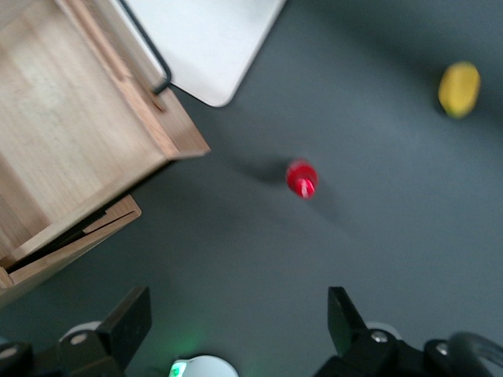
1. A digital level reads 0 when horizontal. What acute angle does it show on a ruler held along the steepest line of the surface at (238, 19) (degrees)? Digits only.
0
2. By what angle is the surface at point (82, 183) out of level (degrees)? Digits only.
5
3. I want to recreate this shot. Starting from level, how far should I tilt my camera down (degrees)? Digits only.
77
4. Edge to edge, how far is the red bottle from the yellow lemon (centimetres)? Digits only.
25
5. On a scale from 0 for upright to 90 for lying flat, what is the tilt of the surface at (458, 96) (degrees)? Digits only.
88
